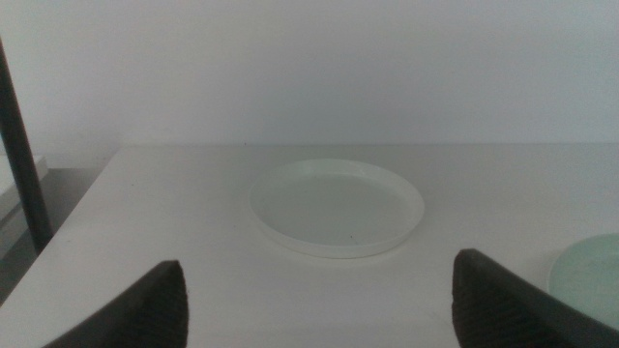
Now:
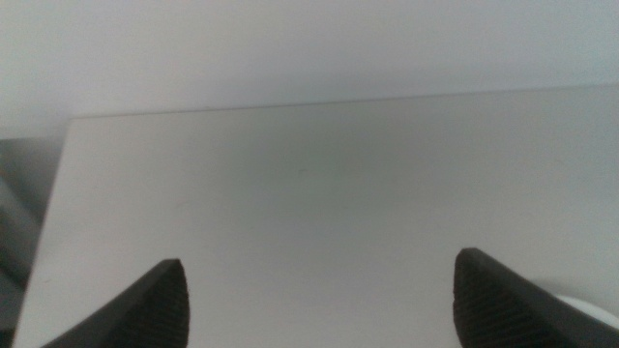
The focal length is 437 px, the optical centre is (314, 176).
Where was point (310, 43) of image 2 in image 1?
[344, 74]
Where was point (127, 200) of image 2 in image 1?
[158, 196]
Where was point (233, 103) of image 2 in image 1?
[270, 138]
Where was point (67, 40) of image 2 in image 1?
[134, 63]
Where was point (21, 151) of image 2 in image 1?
[66, 184]
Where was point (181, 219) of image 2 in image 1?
[209, 208]
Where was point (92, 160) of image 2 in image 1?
[132, 172]
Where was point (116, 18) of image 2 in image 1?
[179, 44]
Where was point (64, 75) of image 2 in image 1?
[124, 100]
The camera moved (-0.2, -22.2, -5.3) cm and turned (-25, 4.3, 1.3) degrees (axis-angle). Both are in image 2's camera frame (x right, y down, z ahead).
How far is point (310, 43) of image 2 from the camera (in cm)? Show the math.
In image 1: (344, 74)
Lens distortion: small
With the camera's turn undone = (344, 74) rotated by (25, -4.3, -1.3) degrees = (308, -167)
Disparity in y = -167 - 43 = -210 px
Pixels from centre = -167 - 176 = -343 px
Depth = (focal length · move down - pixels from centre · move ahead) / disparity = (437 · (-22.2) - (-343) · (-5.3)) / (-210) = (-9701.4 - 1817.9) / (-210) = -11519.3 / (-210) = 54.9 cm
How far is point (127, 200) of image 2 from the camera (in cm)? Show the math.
In image 1: (158, 196)
Lens distortion: small
With the camera's turn undone = (158, 196) rotated by (25, -4.3, -1.3) degrees = (103, -2)
Disparity in y = -2 - 200 = -202 px
Pixels from centre = -2 - 176 = -178 px
Depth = (focal length · move down - pixels from centre · move ahead) / disparity = (437 · (-22.2) - (-178) · (-5.3)) / (-202) = (-9701.4 - 943.4) / (-202) = -10644.8 / (-202) = 52.7 cm
